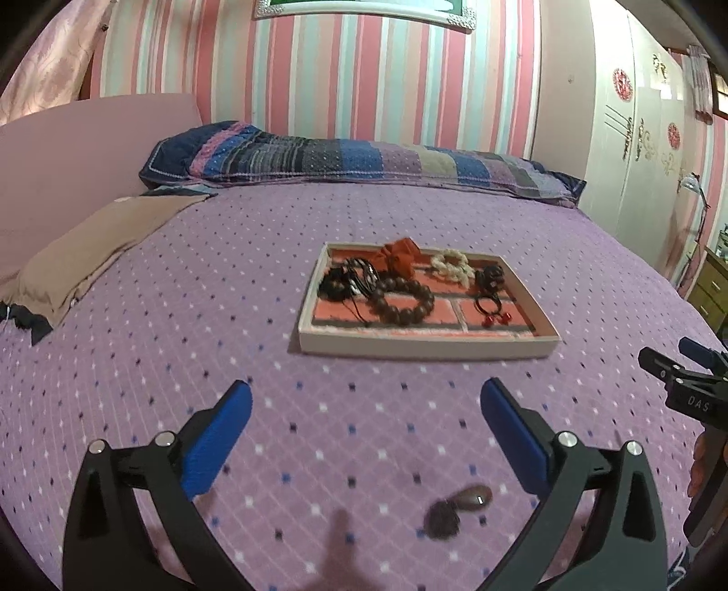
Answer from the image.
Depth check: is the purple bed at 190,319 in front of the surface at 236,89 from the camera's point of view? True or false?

True.

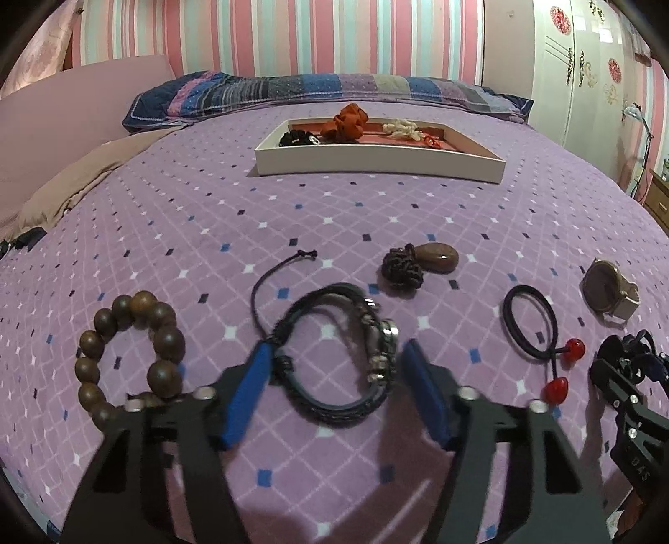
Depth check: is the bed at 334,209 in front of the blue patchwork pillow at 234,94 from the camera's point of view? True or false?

True.

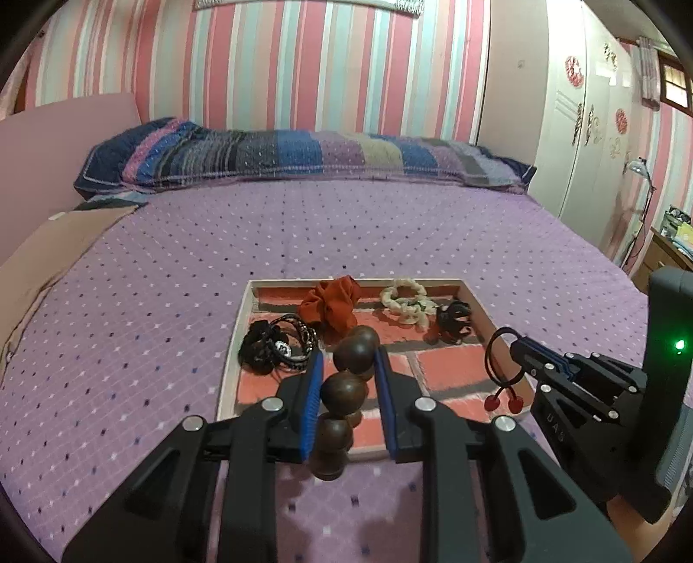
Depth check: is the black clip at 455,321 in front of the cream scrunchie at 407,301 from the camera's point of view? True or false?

True.

